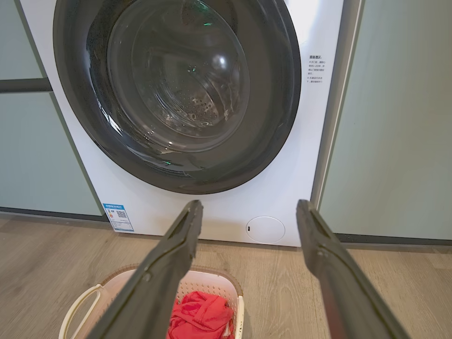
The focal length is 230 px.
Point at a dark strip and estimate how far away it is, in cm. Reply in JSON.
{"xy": [20, 85], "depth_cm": 52.1}
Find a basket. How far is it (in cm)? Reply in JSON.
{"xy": [206, 280], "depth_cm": 49.8}
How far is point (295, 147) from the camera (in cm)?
52.5
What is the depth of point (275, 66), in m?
0.410
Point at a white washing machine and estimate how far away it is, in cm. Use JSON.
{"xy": [189, 79], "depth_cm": 48.5}
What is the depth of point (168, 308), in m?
0.074
